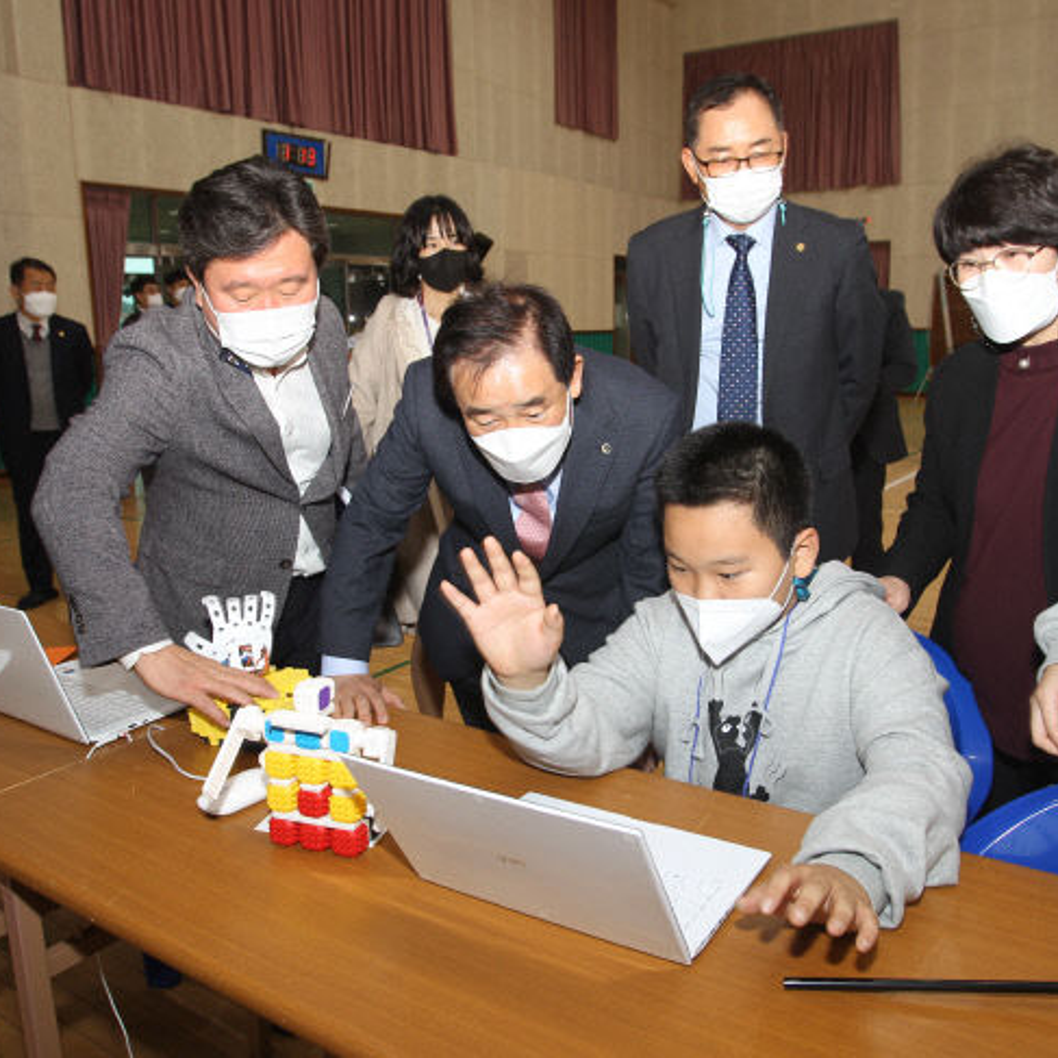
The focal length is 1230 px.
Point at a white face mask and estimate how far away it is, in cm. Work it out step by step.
Position in the image: (731, 620)
Edges: (694, 633), (789, 600)
Span in the image = sqrt((789 - 694)^2 + (633 - 600)^2) = 101 px
Actual span: about 12.1 cm
Depth = focal length * actual span / span in the image = 1230 * 12.1 / 101 = 147.4 cm
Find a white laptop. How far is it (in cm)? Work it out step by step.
Position in the image: (563, 861)
Edges: (346, 765), (733, 904)
Span in the image = sqrt((733 - 346)^2 + (904 - 765)^2) = 411 px
Actual span: about 37.6 cm
Depth = focal length * actual span / span in the image = 1230 * 37.6 / 411 = 112.5 cm
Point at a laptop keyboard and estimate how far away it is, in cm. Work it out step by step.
Position in the image: (105, 707)
Edges: (59, 683), (161, 718)
Span in the image = sqrt((161 - 59)^2 + (718 - 683)^2) = 108 px
Actual span: about 14.8 cm
Depth = focal length * actual span / span in the image = 1230 * 14.8 / 108 = 168.6 cm
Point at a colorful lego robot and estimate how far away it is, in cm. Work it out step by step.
Position in the image: (300, 770)
Edges: (216, 728), (372, 811)
Span in the image = sqrt((372 - 216)^2 + (811 - 728)^2) = 177 px
Actual span: about 19.0 cm
Depth = focal length * actual span / span in the image = 1230 * 19.0 / 177 = 132.0 cm
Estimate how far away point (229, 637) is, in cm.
157.8
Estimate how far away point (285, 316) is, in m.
1.72
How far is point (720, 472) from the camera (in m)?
1.46
